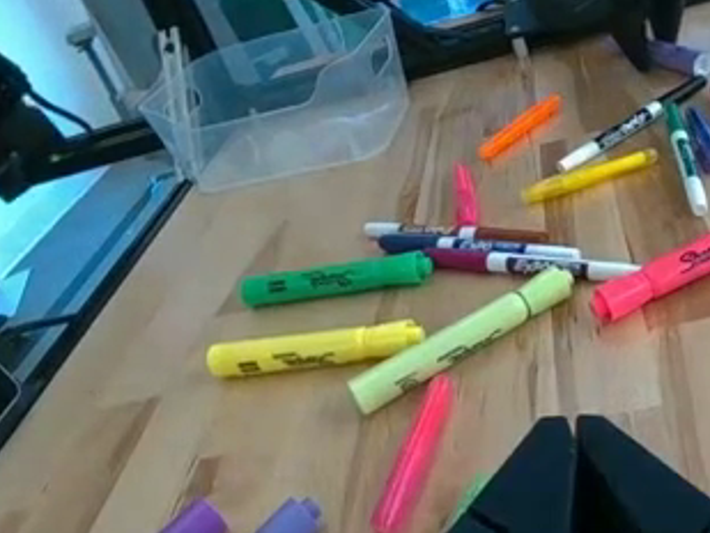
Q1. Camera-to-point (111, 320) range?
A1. About 0.542 metres from the camera.

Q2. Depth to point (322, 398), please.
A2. It's roughly 0.376 metres from the lens.

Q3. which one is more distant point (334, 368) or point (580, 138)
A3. Farther: point (580, 138)

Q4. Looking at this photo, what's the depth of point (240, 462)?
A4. It's roughly 0.361 metres from the lens.

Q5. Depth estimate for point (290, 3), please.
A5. 0.782 metres.

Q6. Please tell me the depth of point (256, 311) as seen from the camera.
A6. Close to 0.475 metres.

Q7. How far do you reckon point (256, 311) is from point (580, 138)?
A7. About 0.248 metres, straight-line.

